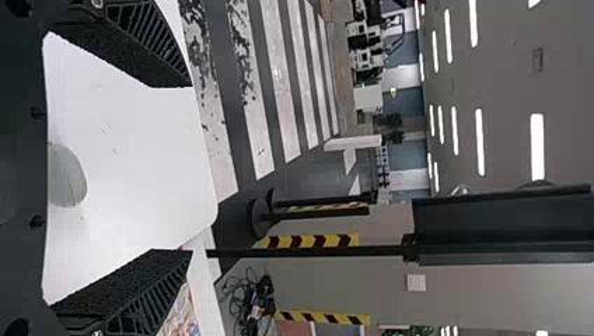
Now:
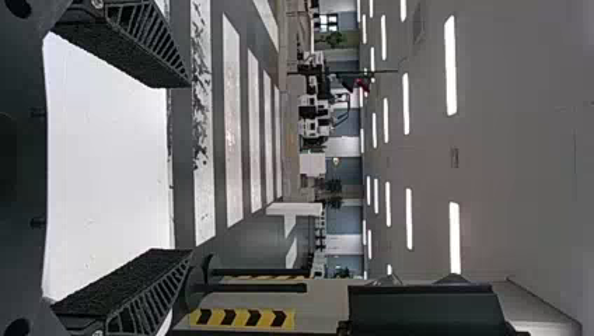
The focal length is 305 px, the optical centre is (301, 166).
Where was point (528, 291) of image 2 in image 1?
out of view
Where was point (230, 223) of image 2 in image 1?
[288, 159]
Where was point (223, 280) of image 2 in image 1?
[288, 210]
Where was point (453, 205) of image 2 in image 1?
[535, 117]
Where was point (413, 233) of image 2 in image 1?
[486, 157]
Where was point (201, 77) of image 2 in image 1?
[236, 7]
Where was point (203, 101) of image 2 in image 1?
[243, 33]
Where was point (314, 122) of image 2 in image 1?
[366, 52]
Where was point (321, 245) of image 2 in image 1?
[385, 182]
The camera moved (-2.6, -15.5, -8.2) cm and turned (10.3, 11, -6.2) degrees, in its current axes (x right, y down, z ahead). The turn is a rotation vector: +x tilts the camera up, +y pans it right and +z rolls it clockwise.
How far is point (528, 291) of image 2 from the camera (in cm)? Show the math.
In image 1: out of view, so can't triangulate
Depth by eye ~ 248.1 cm
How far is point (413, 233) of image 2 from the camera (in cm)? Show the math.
In image 1: (486, 157)
Lens distortion: small
Without the rotation = (486, 157) rotated by (-10.3, -11, 6.2) degrees = (413, 226)
Shift in y = 226 - 233 = -7 px, too small to triangulate
Depth by eye ~ 607.3 cm
